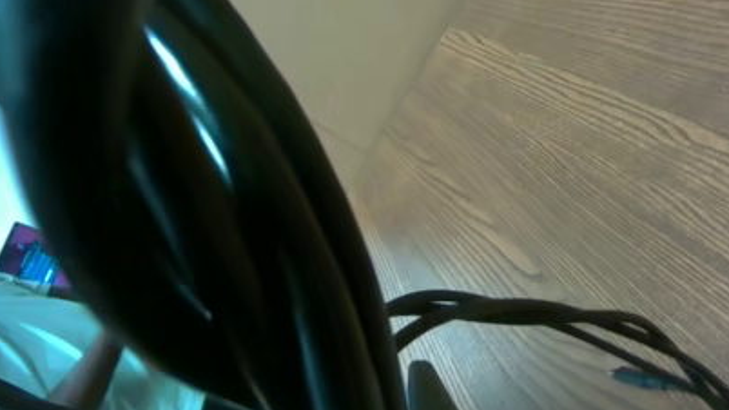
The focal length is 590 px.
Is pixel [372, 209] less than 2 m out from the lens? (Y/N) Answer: Y.
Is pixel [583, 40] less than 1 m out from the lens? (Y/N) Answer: Y.
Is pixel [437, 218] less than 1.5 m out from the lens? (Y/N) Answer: Y.
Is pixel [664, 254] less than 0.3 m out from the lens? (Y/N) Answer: N.
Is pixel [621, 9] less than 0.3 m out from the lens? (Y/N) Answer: N.
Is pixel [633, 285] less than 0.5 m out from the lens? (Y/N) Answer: Y.
